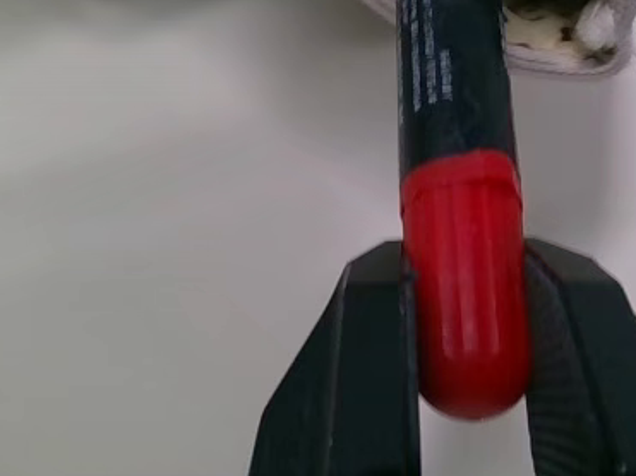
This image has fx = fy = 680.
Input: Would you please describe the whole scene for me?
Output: Two dark gripper fingers reach in from the bottom of the view, with a marker that has a black barrel and a red end between them. Behind it is a plain, pale surface, and part of a light-coloured item with a rounded rim shows at the top right.
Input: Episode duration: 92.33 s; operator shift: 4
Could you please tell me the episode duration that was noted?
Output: The episode duration was 92.33 s.
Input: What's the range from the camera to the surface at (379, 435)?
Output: 0.061 meters
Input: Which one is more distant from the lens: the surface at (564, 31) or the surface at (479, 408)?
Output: The surface at (564, 31)
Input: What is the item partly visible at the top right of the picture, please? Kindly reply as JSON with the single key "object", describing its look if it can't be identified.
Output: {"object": "a partly visible light-coloured item with a pale, rounded rim"}
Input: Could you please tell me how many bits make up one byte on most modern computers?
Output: Eight bits
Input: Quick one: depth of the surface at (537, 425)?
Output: 0.079 meters
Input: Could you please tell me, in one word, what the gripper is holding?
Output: Marker
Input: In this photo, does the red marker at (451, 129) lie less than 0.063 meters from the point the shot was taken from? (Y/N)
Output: N
